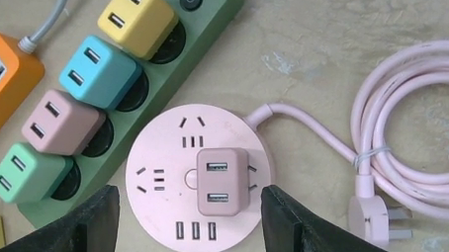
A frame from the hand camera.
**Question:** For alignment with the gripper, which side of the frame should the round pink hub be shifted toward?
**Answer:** right

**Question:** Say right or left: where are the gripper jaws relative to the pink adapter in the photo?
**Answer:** left

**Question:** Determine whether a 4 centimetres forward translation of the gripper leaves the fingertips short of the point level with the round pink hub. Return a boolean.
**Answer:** true

